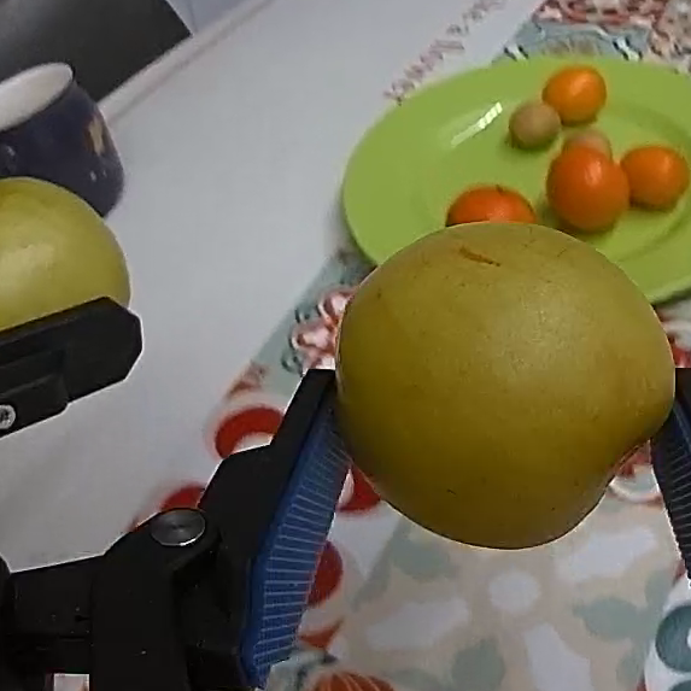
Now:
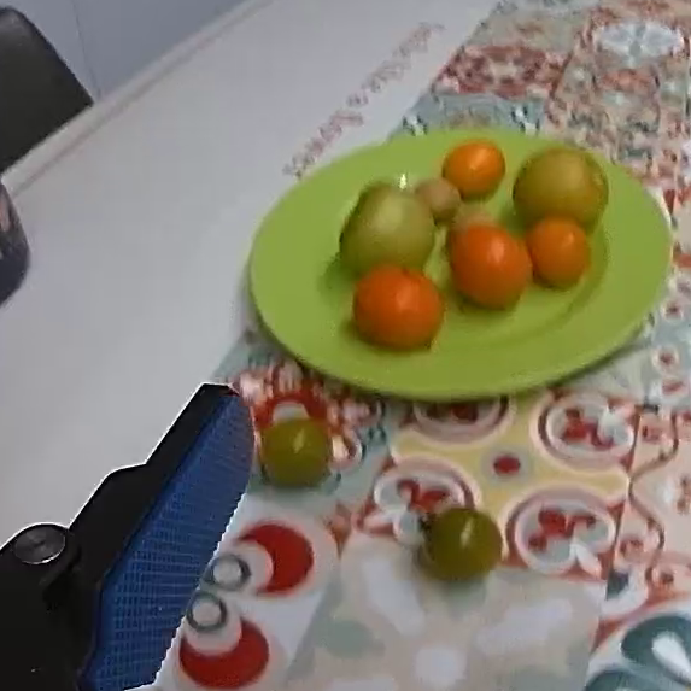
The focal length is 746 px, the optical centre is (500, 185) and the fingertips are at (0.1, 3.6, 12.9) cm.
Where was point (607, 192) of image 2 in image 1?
out of view
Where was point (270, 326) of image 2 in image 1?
[363, 246]
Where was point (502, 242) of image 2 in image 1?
[600, 165]
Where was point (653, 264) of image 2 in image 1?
out of view
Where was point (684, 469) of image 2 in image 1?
out of view
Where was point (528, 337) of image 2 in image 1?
[624, 259]
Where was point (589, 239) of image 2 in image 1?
[688, 164]
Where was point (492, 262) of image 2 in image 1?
[590, 184]
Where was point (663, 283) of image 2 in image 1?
out of view
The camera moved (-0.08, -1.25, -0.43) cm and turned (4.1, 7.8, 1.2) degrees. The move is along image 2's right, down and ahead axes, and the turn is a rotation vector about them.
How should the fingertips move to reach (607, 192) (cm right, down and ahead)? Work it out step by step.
In image 1: out of view, so can't triangulate
Estimated depth ≈ 38.8 cm
Right of the camera = (x - centre x) * depth / focal length = (607 - 500) * 38.8 / 746 = 5.6 cm
Down from the camera = (y - centre y) * depth / focal length = (192 - 185) * 38.8 / 746 = 0.4 cm
Offset = (right, down, depth) - fingertips = (5.6, 0.4, 38.8) - (0.1, 3.6, 12.9) = (5.5, -3.2, 25.9) cm
Is that point where the fingertips would close? no
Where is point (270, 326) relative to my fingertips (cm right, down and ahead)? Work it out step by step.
In image 1: (363, 246)
Lens distortion: too large to triangulate
Estimated depth ≈ 32.7 cm
Right of the camera ≈ -10.6 cm
Down from the camera ≈ 6.5 cm
Offset = (right, down, depth) - fingertips = (-10.6, 6.5, 32.7) - (0.1, 3.6, 12.9) = (-10.7, 2.9, 19.8) cm
Is that point where the fingertips would close? no
